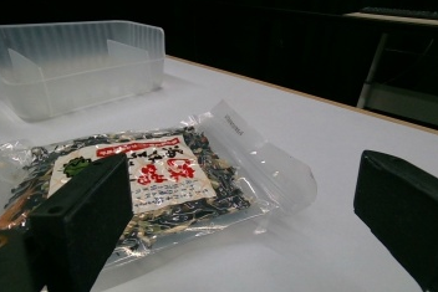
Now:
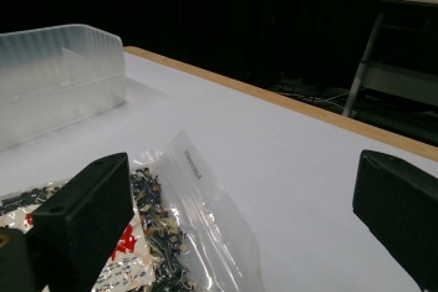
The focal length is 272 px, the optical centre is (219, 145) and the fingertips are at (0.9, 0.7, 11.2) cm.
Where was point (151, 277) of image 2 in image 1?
[212, 193]
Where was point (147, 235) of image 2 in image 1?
[203, 168]
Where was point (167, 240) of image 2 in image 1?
[221, 171]
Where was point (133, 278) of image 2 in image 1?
[197, 193]
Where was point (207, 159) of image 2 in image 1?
[248, 120]
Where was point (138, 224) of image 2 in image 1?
[194, 160]
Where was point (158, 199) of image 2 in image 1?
[207, 146]
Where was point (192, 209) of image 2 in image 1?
[239, 154]
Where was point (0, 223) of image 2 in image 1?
[75, 155]
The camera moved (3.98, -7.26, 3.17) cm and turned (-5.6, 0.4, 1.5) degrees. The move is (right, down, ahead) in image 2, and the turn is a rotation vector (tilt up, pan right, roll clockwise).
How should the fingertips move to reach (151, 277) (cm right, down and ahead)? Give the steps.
Match in image 1: (212, 193)
Lens distortion: small
Corrected for the turn = (212, 193) rotated by (5.6, -0.4, -1.5) degrees = (211, 166)
Disparity in y = 166 − 277 = -111 px
Pixels from centre = 166 − 145 = 21 px
Depth = (focal length × move down − pixels from centre × move ahead) ÷ disparity = (272 × (-7.26) − 21 × 3.17) ÷ (-111) = (-1974.72 − 66.57) ÷ (-111) = -2041.29 ÷ (-111) = 18.4 cm
Right of the camera ≈ -4.7 cm
Down from the camera ≈ 9.1 cm
From the fingertips = (right, down, depth) − fingertips = (-4.7, 9.1, 18.4) − (0.9, 0.7, 11.2) = (-5.6, 8.4, 7.2) cm
Would the fingertips close on that exact spot? no
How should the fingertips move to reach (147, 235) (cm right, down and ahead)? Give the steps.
Match in image 1: (203, 168)
Lens distortion: small
Corrected for the turn = (203, 168) rotated by (5.6, -0.4, -1.5) degrees = (201, 142)
Disparity in y = 142 − 235 = -93 px
Pixels from centre = 142 − 145 = -3 px
Depth = (focal length × move down − pixels from centre × move ahead) ÷ disparity = (272 × (-7.26) − (-3) × 3.17) ÷ (-93) = (-1974.72 − (-9.51)) ÷ (-93) = -1965.21 ÷ (-93) = 21.1 cm
Right of the camera = (x − centre x) × depth ÷ focal length = (147 − 219) × 21.1 ÷ 272 = -5.6 cm
Down from the camera = (y − centre y) × depth ÷ focal length = (235 − 145) × 21.1 ÷ 272 = 7.0 cm
From the fingertips = (right, down, depth) − fingertips = (-5.6, 7.0, 21.1) − (0.9, 0.7, 11.2) = (-6.5, 6.3, 9.9) cm
Would the fingertips close on that exact spot? no
